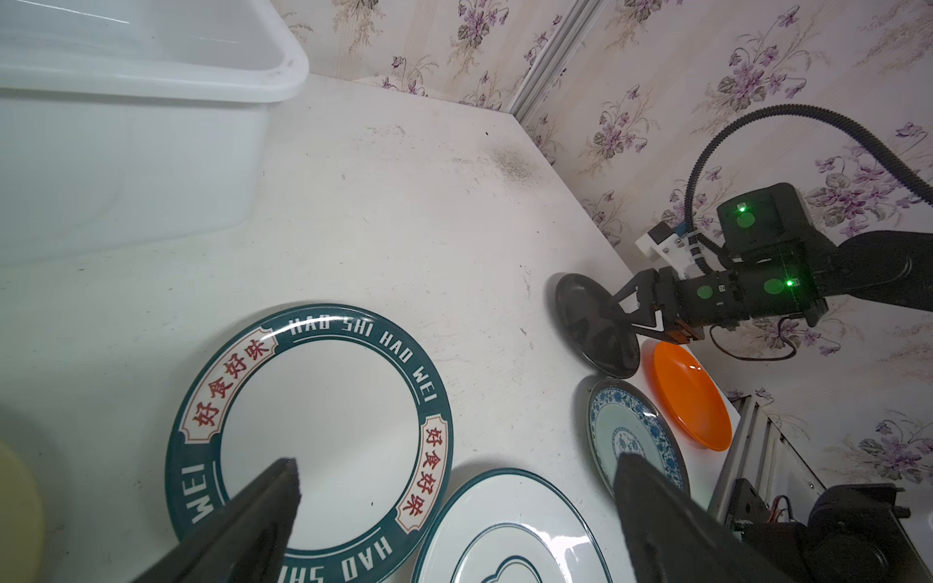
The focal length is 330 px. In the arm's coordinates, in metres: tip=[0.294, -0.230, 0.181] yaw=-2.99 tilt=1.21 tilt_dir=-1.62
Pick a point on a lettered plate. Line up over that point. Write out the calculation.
Lettered plate: pixel (322, 387)
Where the gripper would land: (343, 528)
Error right in the picture ≈ -0.033 m
Error up in the picture ≈ 0.081 m
Picture right, in the arm's axes = (cos(yaw), sin(yaw)) = (cos(-2.99), sin(-2.99)) = (-0.989, -0.151)
Picture up, in the arm's axes = (-sin(yaw), cos(yaw)) = (0.151, -0.989)
Move = error right × picture right + error up × picture up = -0.033 × (-0.989, -0.151) + 0.081 × (0.151, -0.989) = (0.045, -0.075) m
New position = tip + move = (0.294, -0.230) + (0.045, -0.075) = (0.339, -0.305) m
Distance to move = √(0.045² + (-0.075)²) = 0.087 m
Lined up before moving (within 0.02 m)? 0.087 ≥ 0.02, so no
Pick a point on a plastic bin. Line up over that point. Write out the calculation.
Plastic bin: pixel (141, 88)
Where the gripper would land: (343, 528)
Error right in the picture ≈ -0.146 m
Error up in the picture ≈ 0.134 m
Picture right, in the arm's axes = (cos(yaw), sin(yaw)) = (cos(-2.99), sin(-2.99)) = (-0.989, -0.151)
Picture up, in the arm's axes = (-sin(yaw), cos(yaw)) = (0.151, -0.989)
Move = error right × picture right + error up × picture up = -0.146 × (-0.989, -0.151) + 0.134 × (0.151, -0.989) = (0.165, -0.110) m
New position = tip + move = (0.294, -0.230) + (0.165, -0.110) = (0.459, -0.340) m
Distance to move = √(0.165² + (-0.110)²) = 0.198 m
Lined up before moving (within 0.02 m)? 0.198 ≥ 0.02, so no
